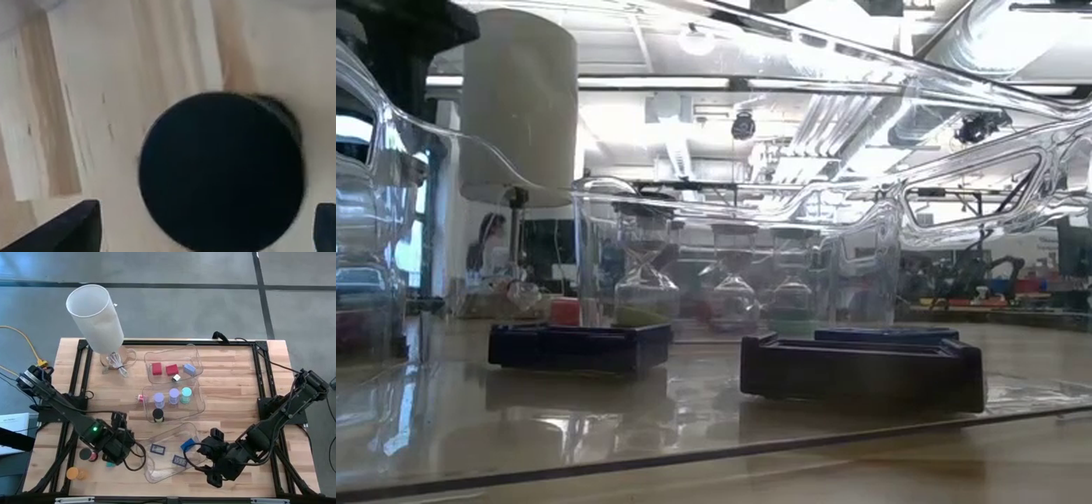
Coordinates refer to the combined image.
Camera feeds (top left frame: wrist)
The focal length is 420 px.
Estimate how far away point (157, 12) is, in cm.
21.0
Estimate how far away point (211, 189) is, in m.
0.11
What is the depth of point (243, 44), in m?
0.20
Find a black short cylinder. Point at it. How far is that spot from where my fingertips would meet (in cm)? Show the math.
Where the fingertips would meet: at (208, 227), depth: about 11.0 cm
Black short cylinder: at (220, 174), depth: about 11.2 cm
Forward = object depth - fingertip depth = 11.2 - 11.0 = 0.2 cm
Right of the fingertips: about 0.3 cm
Down from the fingertips: about -1.3 cm
Straight-line distance = sqrt(forward^2 + right^2 + down^2) = sqrt(0.2^2 + 0.3^2 + (-1.3)^2) = 1.3 cm
